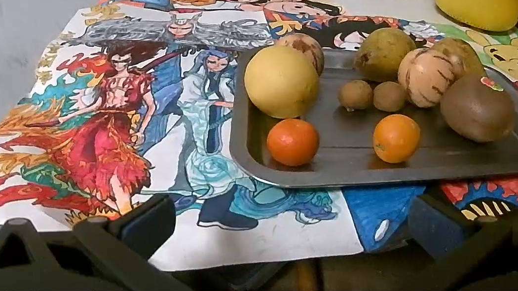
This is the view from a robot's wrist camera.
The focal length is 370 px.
After a quarter turn counterclockwise, is the yellow round fruit @ (281, 81) above or below the kiwi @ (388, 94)?
below
If the kiwi were knocked straight sideways toward the closer of the photo's left and right edges, which edge would it head for, right or left?
right
